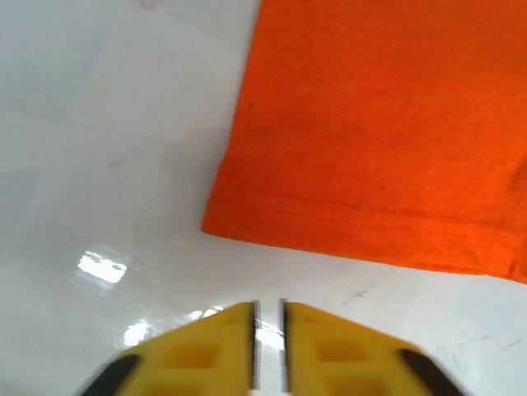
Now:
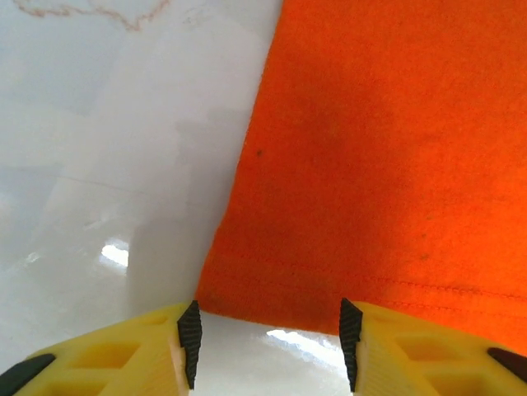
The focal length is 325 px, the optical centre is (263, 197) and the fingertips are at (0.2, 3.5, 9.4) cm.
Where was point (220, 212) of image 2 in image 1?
[220, 152]
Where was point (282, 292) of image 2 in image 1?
[273, 217]
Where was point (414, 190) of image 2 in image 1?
[371, 134]
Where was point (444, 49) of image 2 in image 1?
[387, 25]
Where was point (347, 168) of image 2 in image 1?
[318, 117]
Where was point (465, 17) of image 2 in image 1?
[401, 0]
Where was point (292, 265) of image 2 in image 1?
[280, 195]
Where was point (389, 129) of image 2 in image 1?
[349, 86]
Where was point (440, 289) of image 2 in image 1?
[396, 213]
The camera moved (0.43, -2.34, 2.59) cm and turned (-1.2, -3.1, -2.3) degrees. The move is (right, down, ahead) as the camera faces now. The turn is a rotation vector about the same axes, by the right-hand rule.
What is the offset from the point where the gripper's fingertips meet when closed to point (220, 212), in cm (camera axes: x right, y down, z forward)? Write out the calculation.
Same point in image 1: (220, 152)
Lens distortion: small
Without the rotation = (220, 152) rotated by (1.2, 3.1, 2.3) degrees = (240, 144)
Parallax in y = 144 − 212 = -68 px
Pixels from centre = 144 − 197 = -53 px
Depth = (focal length × move down − pixels from centre × move ahead) ÷ parallax = (325 × (-2.34) − (-53) × 2.59) ÷ (-68) = (-760.5 − (-137.27)) ÷ (-68) = -623.23 ÷ (-68) = 9.2 cm
Right of the camera = (x − centre x) × depth ÷ focal length = (220 − 263) × 9.2 ÷ 325 = -1.2 cm
Down from the camera = (y − centre y) × depth ÷ focal length = (212 − 197) × 9.2 ÷ 325 = 0.4 cm
Offset = (right, down, depth) − fingertips = (-1.2, 0.4, 9.2) − (0.2, 3.5, 9.4) = (-1.4, -3.1, -0.2) cm
Between the fingers? no
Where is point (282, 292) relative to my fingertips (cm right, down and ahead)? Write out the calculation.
Same point in image 1: (273, 217)
Lens distortion: small
Without the rotation = (273, 217) rotated by (1.2, 3.1, 2.3) degrees = (290, 211)
Parallax in y = 211 − 292 = -81 px
Pixels from centre = 211 − 197 = 14 px
Depth = (focal length × move down − pixels from centre × move ahead) ÷ parallax = (325 × (-2.34) − 14 × 2.59) ÷ (-81) = (-760.5 − 36.26) ÷ (-81) = -796.76 ÷ (-81) = 9.8 cm
Right of the camera = (x − centre x) × depth ÷ focal length = (282 − 263) × 9.8 ÷ 325 = 0.6 cm
Down from the camera = (y − centre y) × depth ÷ focal length = (292 − 197) × 9.8 ÷ 325 = 2.9 cm
Offset = (right, down, depth) − fingertips = (0.6, 2.9, 9.8) − (0.2, 3.5, 9.4) = (0.4, -0.6, 0.4) cm
Between the fingers? maybe
